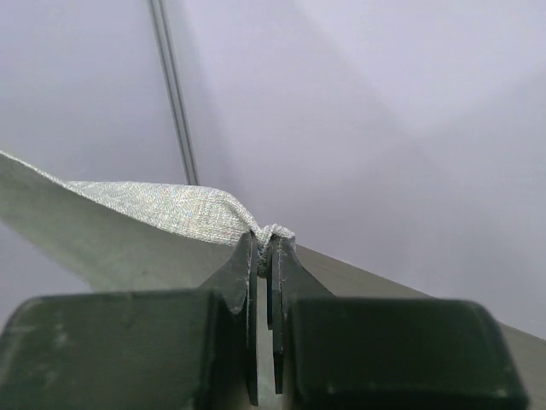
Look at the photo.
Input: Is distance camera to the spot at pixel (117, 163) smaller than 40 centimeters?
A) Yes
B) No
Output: B) No
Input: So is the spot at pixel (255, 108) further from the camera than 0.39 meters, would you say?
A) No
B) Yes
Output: B) Yes
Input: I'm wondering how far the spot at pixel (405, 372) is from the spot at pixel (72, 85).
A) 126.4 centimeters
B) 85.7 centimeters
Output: B) 85.7 centimeters
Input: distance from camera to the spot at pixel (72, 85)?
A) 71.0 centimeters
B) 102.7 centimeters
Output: A) 71.0 centimeters
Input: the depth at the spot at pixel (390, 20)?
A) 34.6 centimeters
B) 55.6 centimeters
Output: B) 55.6 centimeters
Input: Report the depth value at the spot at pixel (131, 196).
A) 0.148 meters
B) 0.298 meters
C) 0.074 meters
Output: A) 0.148 meters
